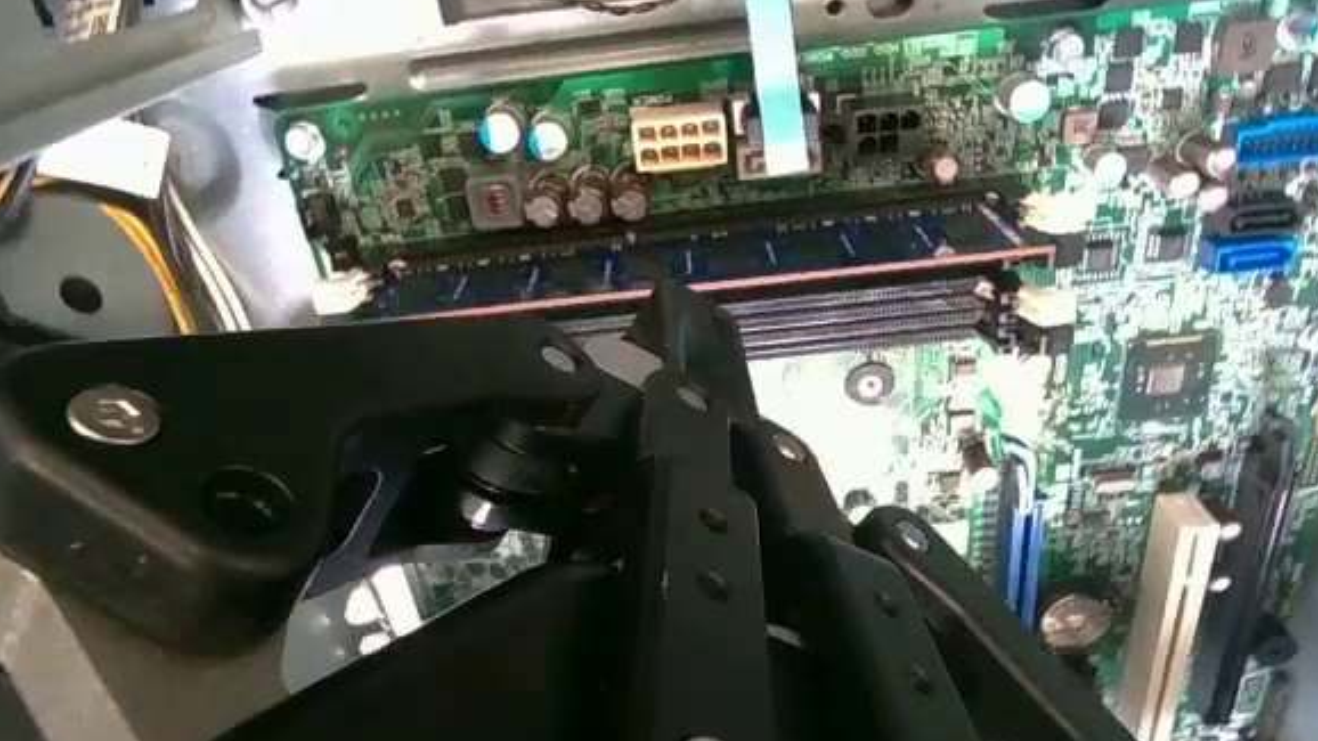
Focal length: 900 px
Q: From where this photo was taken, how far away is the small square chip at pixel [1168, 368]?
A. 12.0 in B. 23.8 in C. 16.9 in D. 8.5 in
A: D
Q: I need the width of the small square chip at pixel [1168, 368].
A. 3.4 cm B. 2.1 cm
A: B
